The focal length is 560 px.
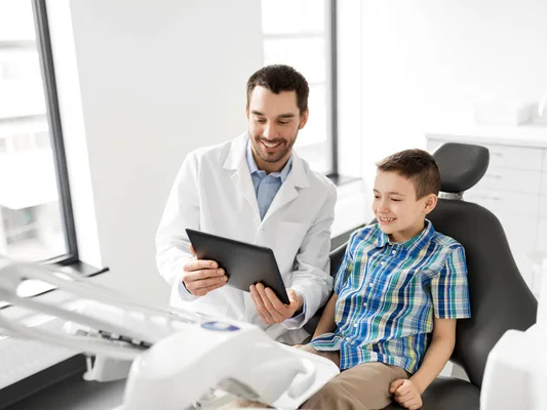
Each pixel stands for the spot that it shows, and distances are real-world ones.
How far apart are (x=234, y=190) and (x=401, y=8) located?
2432mm

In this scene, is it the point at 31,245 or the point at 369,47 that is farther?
the point at 369,47

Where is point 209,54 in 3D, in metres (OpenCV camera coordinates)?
(-0.32, -0.75, 2.78)

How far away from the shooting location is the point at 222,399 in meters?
0.96

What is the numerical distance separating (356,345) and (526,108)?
2.33 m

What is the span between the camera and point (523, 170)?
113 inches

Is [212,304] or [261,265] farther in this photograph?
[212,304]

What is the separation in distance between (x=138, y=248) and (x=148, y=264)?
0.33ft

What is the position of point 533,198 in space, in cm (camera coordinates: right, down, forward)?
(133, -3, 287)

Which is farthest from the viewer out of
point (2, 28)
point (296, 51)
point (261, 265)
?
point (296, 51)

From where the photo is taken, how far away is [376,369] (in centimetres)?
134

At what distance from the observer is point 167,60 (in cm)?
257

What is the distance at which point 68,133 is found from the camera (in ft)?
7.82

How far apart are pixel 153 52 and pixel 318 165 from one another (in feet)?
6.35

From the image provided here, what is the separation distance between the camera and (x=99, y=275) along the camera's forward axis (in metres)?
2.44

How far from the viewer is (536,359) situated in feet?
1.48

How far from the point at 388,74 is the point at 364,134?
0.45 meters

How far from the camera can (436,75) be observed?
3558 mm

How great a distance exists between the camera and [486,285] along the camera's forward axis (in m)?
1.45

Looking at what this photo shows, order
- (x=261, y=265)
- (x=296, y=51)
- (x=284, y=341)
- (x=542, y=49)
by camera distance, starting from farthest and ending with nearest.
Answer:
(x=296, y=51)
(x=542, y=49)
(x=284, y=341)
(x=261, y=265)

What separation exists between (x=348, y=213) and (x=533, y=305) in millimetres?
2509

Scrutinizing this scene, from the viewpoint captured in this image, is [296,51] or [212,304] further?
[296,51]

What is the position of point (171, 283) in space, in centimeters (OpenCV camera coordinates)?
(-30, 23, 165)
